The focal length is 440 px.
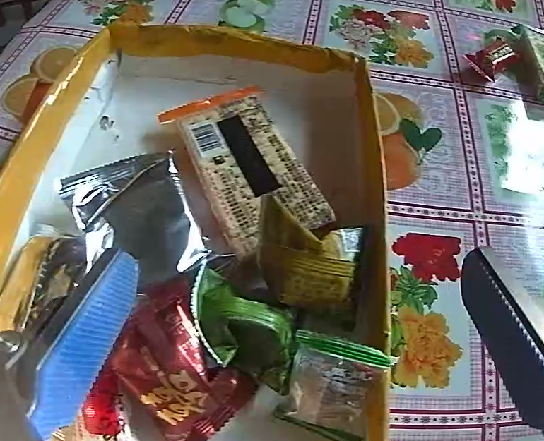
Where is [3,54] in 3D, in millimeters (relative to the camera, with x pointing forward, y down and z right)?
(306, -131, -237)

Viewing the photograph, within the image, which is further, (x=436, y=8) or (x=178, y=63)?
(x=436, y=8)

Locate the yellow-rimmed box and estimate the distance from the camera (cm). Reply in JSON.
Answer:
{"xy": [376, 165], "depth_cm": 21.8}

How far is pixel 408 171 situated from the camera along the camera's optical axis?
25.9 cm

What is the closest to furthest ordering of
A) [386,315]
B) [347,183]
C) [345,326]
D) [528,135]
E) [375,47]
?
[386,315] < [345,326] < [347,183] < [528,135] < [375,47]

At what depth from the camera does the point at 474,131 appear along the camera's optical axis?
27.7 centimetres

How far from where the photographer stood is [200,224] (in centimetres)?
22.5

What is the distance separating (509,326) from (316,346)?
9.6cm

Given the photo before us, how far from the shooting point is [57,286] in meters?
0.17

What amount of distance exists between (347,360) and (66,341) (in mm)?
113

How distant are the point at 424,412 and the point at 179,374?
112mm

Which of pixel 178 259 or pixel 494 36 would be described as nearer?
pixel 178 259

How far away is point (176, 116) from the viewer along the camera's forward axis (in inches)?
10.03

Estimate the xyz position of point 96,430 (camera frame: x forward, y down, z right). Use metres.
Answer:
(0.155, 0.090, -0.072)

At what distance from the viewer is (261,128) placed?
0.815 ft

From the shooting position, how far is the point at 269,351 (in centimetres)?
18.0

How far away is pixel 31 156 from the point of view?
21.0 cm

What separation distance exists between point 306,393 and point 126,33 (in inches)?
9.62
